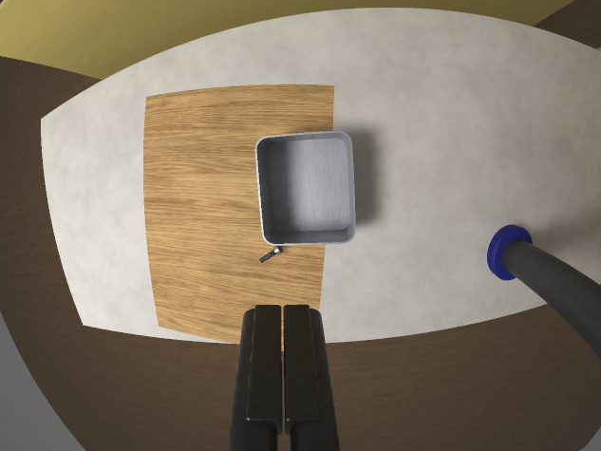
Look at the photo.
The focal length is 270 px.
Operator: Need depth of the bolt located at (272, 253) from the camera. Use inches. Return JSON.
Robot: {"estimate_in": 15.3}
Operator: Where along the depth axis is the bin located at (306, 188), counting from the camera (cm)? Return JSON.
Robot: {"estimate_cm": 37.2}
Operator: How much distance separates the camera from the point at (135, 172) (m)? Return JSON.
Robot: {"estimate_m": 0.397}
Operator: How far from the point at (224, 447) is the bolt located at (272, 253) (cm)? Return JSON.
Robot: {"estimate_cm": 250.6}
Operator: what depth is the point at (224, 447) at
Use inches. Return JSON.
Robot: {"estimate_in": 71.6}
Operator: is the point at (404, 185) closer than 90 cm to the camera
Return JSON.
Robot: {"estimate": true}
